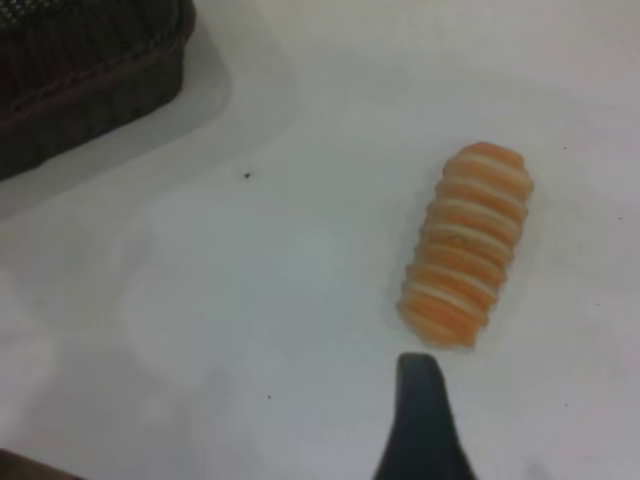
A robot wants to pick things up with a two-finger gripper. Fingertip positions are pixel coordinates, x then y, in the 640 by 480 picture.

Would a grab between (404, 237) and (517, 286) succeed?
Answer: Yes

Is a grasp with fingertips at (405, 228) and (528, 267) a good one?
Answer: Yes

